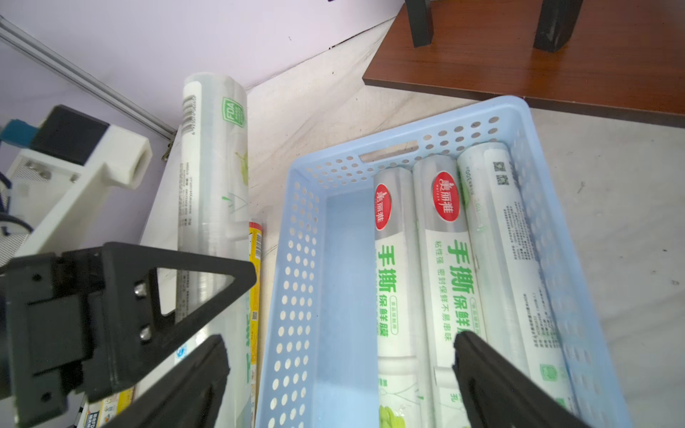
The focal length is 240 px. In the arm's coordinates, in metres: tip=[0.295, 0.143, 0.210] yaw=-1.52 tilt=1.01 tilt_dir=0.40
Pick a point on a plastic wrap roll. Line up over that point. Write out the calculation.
Plastic wrap roll: pixel (405, 393)
Where the gripper would land: (419, 341)
Error right in the picture: about -0.016 m
Error up in the picture: about -0.037 m
Picture right, in the arm's axes = (cos(yaw), sin(yaw)) = (cos(-1.52), sin(-1.52)) = (0.051, -0.999)
Picture up, in the arm's axes = (-sin(yaw), cos(yaw)) = (0.999, 0.051)
Move = error right * picture right + error up * picture up = -0.016 * (0.051, -0.999) + (-0.037) * (0.999, 0.051) = (-0.038, 0.014) m
New position = tip + move = (0.295, 0.143) + (-0.038, 0.014) = (0.257, 0.157) m
Length of the move = sqrt((-0.038)^2 + 0.014^2) = 0.040 m
Lined up already (within 0.02 m)? 0.040 >= 0.02, so no
